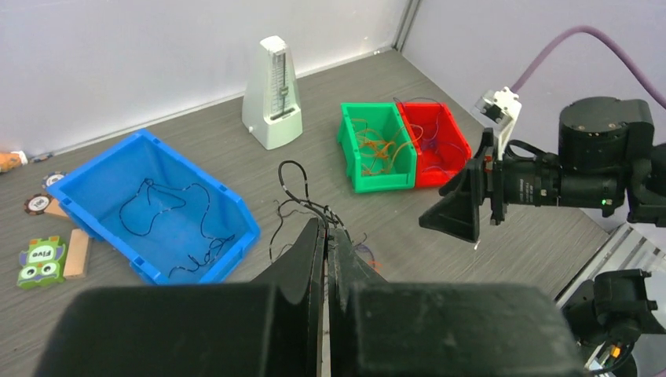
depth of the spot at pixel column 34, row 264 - 47 centimetres
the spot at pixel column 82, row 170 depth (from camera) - 47 centimetres
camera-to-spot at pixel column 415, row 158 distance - 64 centimetres
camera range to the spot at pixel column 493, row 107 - 37 centimetres
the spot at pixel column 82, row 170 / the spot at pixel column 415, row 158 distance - 53 centimetres
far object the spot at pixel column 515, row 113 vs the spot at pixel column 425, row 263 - The spot at pixel column 425, row 263
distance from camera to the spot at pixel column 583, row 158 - 33 centimetres
